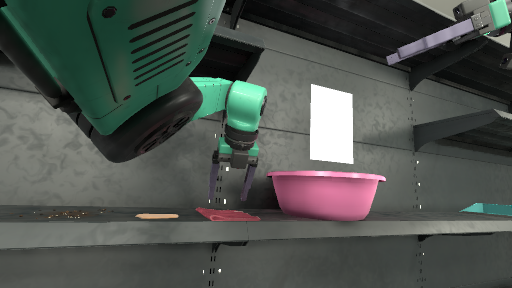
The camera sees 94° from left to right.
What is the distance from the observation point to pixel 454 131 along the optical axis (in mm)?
962

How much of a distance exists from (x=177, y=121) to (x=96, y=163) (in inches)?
22.13

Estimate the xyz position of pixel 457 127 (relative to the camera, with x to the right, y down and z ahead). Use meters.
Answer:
(0.803, -0.066, 0.953)

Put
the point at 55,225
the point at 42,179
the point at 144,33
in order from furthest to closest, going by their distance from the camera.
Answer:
the point at 42,179
the point at 55,225
the point at 144,33

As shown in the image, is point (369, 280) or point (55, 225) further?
point (369, 280)

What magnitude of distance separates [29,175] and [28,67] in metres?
0.68

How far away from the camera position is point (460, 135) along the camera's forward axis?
47.32 inches

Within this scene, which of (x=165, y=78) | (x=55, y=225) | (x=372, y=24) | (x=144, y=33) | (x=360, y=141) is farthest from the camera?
(x=360, y=141)

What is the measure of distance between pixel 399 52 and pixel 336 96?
0.58 metres

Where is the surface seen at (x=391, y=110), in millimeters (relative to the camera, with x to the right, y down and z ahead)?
(614, -152, 1083)

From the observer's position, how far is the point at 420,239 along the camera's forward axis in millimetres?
1025

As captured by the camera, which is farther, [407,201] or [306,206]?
[407,201]

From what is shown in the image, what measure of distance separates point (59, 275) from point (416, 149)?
1.34 metres

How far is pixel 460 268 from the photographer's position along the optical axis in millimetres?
1112

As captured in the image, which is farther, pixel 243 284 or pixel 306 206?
pixel 243 284

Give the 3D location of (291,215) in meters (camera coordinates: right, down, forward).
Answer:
(0.094, 0.190, 0.635)

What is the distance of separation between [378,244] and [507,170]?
110.0 cm

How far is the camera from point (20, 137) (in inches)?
22.48

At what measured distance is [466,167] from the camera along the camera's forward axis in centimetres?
124.0

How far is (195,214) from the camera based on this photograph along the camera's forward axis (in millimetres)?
561

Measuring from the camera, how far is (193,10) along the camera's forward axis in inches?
3.67

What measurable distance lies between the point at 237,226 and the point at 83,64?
442mm

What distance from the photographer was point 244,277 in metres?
0.73
